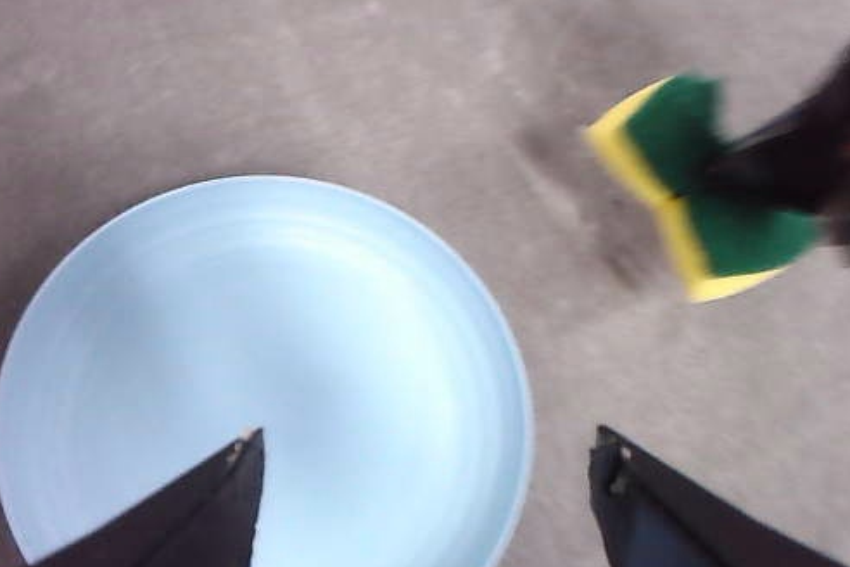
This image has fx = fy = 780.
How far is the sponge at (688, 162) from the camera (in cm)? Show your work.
Real size ~ 9.8 cm
Edge pixels: (641, 90), (764, 278)
Apparent size = sqrt((764 - 641)**2 + (278 - 90)**2) = 225 px
Distance from the camera = focal length * real size / apparent size = 780 * 9.8 / 225 = 34.0 cm
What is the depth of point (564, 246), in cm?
40.3
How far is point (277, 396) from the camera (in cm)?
32.4
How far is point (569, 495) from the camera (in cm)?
35.0
